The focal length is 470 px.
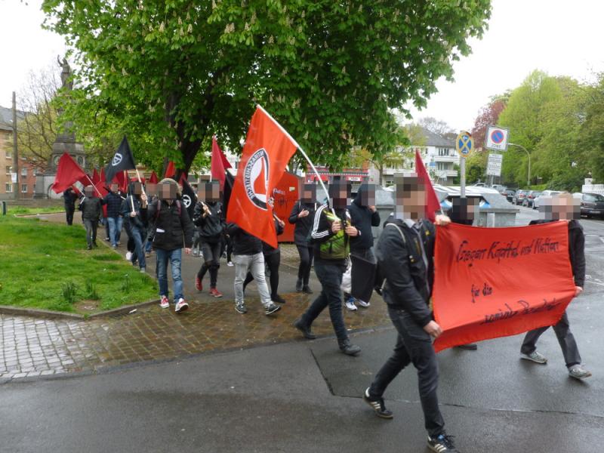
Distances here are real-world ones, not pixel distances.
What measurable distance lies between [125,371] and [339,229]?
2.66 meters

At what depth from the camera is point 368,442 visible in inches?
138

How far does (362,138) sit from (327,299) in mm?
7566

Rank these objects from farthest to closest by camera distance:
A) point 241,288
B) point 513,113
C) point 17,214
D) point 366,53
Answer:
1. point 513,113
2. point 17,214
3. point 366,53
4. point 241,288

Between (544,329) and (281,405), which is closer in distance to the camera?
(281,405)

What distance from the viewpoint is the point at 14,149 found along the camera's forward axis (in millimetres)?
38750

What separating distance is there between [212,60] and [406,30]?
4694mm

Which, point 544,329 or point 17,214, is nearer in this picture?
point 544,329

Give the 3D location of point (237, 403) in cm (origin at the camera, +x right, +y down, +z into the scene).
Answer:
(-57, 156, 417)

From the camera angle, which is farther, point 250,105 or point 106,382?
point 250,105

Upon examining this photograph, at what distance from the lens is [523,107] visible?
62688 mm

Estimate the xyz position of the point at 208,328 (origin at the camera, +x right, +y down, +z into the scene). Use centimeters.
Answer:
(-125, 135, 629)

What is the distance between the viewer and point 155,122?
39.4ft

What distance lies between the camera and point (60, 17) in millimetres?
13344

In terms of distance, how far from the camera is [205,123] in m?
13.8

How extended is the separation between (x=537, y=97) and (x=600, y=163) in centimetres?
3224

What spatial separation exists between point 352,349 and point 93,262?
755 centimetres

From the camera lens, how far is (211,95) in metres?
13.3

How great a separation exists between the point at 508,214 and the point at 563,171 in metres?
41.8

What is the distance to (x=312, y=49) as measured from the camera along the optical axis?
37.7 ft

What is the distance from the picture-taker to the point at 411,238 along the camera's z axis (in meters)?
3.40

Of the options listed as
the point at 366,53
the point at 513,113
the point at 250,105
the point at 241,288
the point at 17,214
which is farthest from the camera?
the point at 513,113

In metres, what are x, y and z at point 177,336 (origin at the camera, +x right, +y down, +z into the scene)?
(-1.57, 1.38, 5.94)
